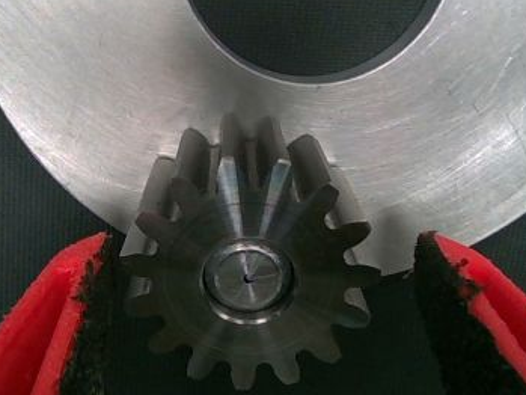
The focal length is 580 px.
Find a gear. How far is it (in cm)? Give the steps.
Location: (247, 270)
Edges: (181, 141), (296, 358)
Size in pixels = √((296 − 181)² + (358 − 141)²) = 246 px
Real size ≈ 4.2 cm
Distance = focal length × real size / size in pixels = 580 × 4.2 / 246 = 9.9 cm
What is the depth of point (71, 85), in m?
0.12
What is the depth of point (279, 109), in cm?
11.7
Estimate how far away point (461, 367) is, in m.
0.08
